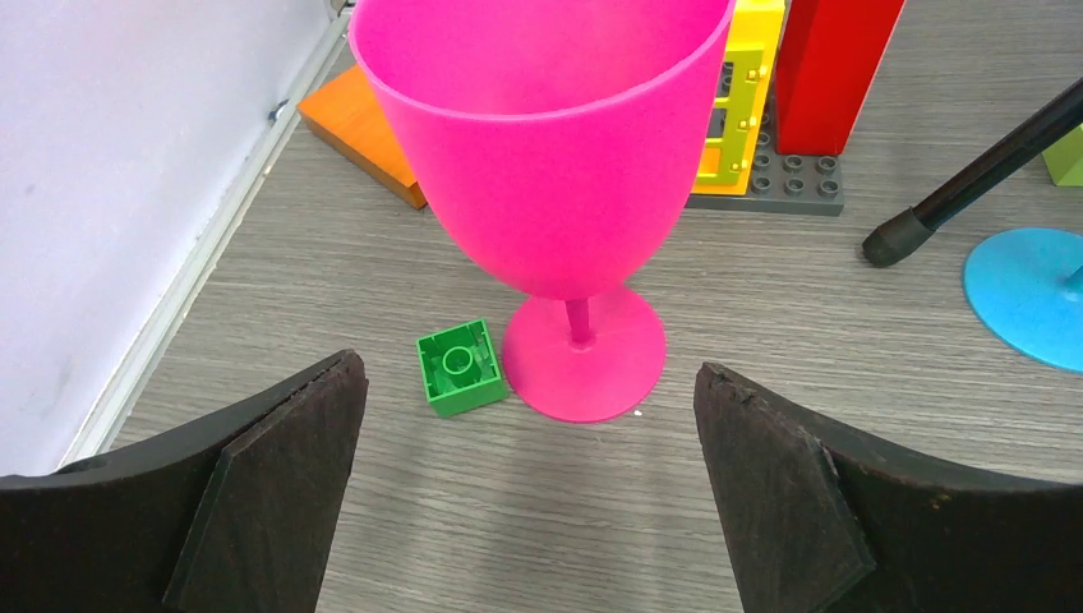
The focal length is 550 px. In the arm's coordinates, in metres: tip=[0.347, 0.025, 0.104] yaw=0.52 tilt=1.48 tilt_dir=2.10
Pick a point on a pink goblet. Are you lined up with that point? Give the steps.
Pink goblet: pixel (549, 141)
Where the gripper would land, going straight down: (563, 482)
Gap right in the picture ≈ 0.014 m, ignoring height (the point only appears left of the landing spot because of the viewpoint)
Gap up in the picture ≈ 0.014 m
Picture right, in the arm's axes = (cos(yaw), sin(yaw)) = (cos(0.52), sin(0.52)) = (0.868, 0.497)
Picture up, in the arm's axes = (-sin(yaw), cos(yaw)) = (-0.497, 0.868)
Move = gap right * picture right + gap up * picture up = 0.014 * (0.868, 0.497) + 0.014 * (-0.497, 0.868) = (0.005, 0.019) m
Target = tip + move = (0.347, 0.025) + (0.005, 0.019) = (0.352, 0.044) m
Length of the move = sqrt(0.005^2 + 0.019^2) = 0.01965 m
Lined up (within 0.02 m)? 0.01965 < 0.02, so yes
